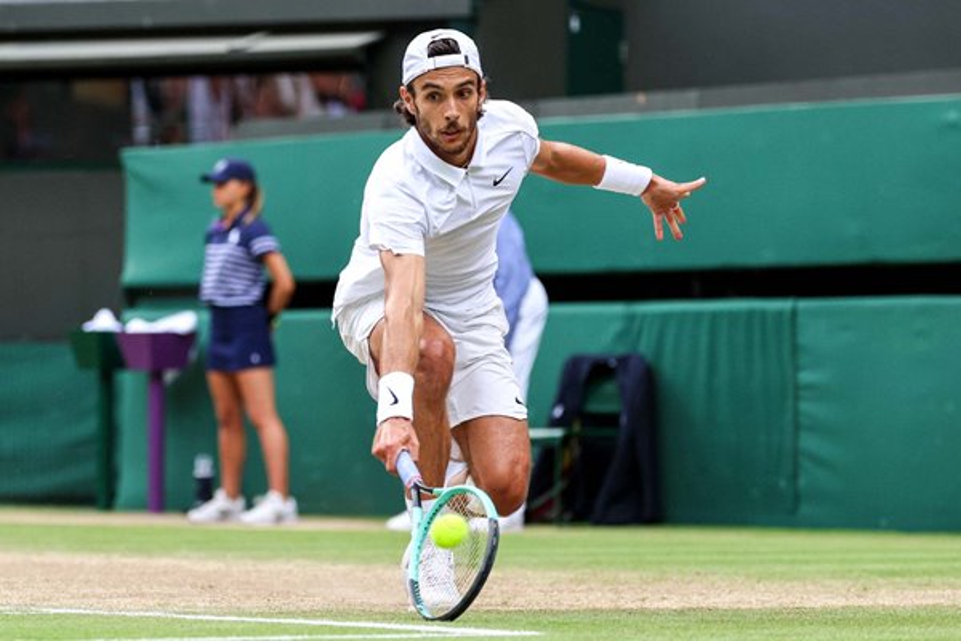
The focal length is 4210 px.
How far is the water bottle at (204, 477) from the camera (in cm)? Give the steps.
Edges: (202, 453), (202, 504)
Real size ≈ 35.2 cm
Apparent size = 504 - 453 = 51 px
Distance = focal length · real size / apparent size = 4210 · 35.2 / 51 = 2905.7 cm
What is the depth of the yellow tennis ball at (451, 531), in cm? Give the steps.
Edges: (429, 531), (469, 531)
Real size ≈ 10.9 cm
Apparent size = 469 - 429 = 40 px
Distance = focal length · real size / apparent size = 4210 · 10.9 / 40 = 1147.2 cm
